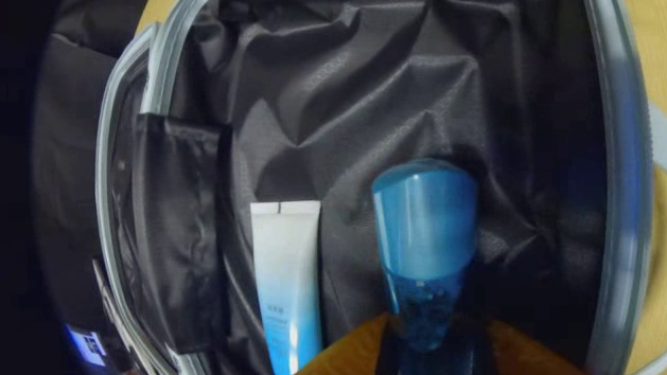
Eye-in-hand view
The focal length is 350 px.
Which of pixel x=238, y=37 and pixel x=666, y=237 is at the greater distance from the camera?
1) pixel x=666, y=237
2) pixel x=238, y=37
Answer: 2
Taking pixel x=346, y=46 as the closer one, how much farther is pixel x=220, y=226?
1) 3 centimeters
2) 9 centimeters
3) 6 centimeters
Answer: 1
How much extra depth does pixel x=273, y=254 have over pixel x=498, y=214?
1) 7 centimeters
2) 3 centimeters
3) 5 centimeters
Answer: 3
